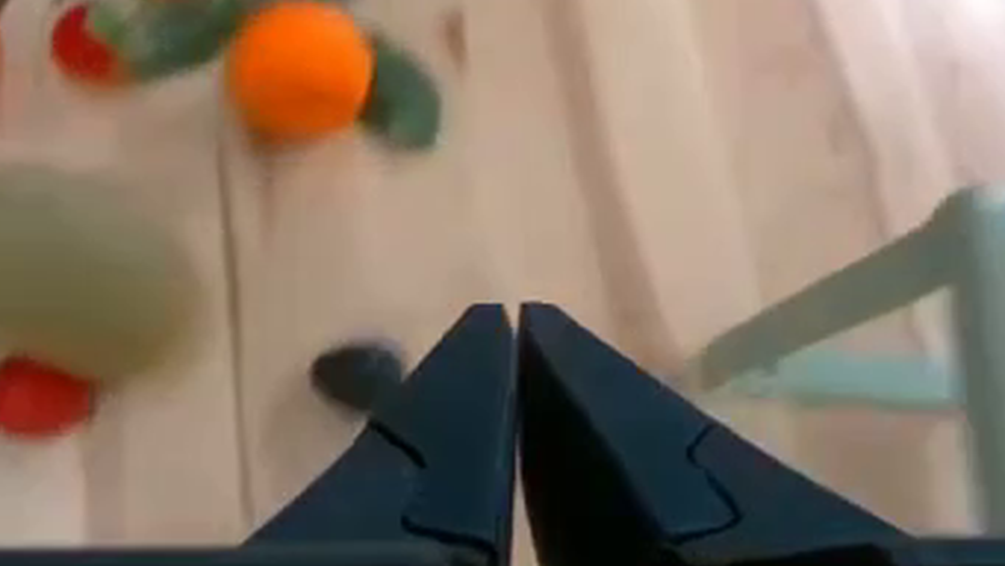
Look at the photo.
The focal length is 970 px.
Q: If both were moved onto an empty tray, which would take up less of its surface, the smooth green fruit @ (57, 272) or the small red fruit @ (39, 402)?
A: The small red fruit.
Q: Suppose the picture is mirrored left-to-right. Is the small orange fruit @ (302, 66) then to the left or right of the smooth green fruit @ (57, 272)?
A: Left.
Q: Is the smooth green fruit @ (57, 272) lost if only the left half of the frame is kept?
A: No.
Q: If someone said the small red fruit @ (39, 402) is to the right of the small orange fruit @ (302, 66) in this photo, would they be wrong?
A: Yes.
